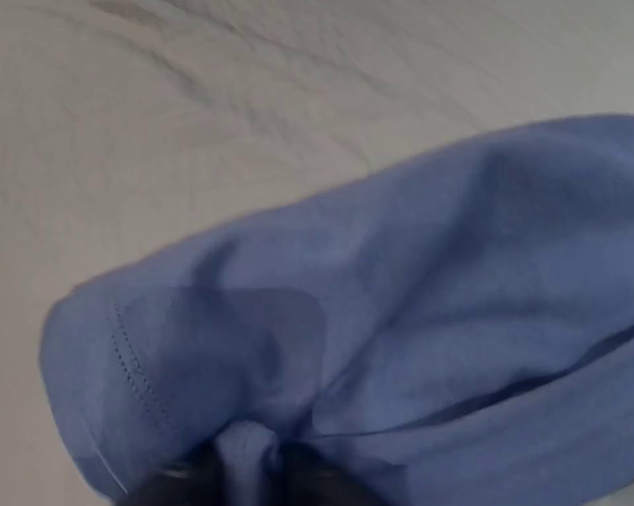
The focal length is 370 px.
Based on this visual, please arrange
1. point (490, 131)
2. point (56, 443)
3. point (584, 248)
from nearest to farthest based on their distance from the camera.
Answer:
point (56, 443) → point (584, 248) → point (490, 131)

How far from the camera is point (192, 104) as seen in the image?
0.16 m

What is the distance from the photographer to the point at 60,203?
13.9 centimetres

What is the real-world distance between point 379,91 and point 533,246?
0.09 metres

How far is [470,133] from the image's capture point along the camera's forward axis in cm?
15.2

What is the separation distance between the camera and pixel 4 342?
0.12m

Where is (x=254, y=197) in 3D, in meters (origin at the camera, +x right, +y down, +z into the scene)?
(-0.023, -0.021, 0.139)

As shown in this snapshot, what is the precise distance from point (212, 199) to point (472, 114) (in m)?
0.12

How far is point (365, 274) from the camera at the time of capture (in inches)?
4.65

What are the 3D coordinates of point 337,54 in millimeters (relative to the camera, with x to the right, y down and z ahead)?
(13, -99, 172)

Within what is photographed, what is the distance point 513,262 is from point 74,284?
0.17m

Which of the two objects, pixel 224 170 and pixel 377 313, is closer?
pixel 377 313

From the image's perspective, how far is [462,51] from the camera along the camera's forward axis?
178 mm

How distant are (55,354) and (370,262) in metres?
0.12

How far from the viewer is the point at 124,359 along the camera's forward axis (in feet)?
0.33

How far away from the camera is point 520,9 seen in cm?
20.6

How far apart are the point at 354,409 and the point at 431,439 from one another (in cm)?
2.7

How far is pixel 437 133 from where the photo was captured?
0.497ft

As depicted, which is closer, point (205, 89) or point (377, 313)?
point (377, 313)

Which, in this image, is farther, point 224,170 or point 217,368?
point 224,170

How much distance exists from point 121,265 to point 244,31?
0.468ft

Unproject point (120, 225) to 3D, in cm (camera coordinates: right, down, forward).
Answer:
(-7.8, -1.2, 13.5)

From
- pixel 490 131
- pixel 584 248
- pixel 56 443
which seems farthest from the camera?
pixel 490 131
